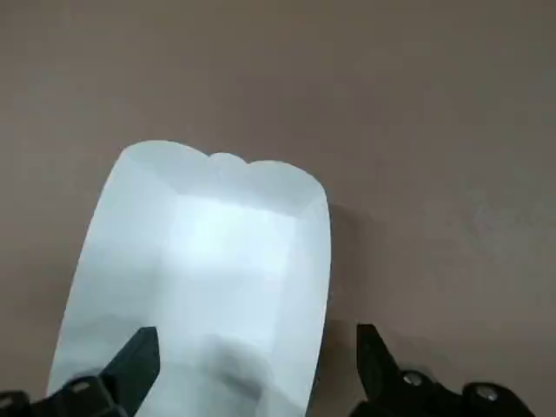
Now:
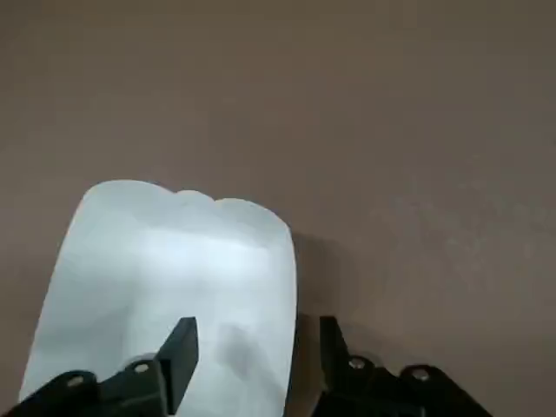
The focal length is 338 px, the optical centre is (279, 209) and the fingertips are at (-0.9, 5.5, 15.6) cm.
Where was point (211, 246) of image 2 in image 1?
[241, 216]
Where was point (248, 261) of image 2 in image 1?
[279, 235]
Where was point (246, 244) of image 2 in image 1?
[279, 214]
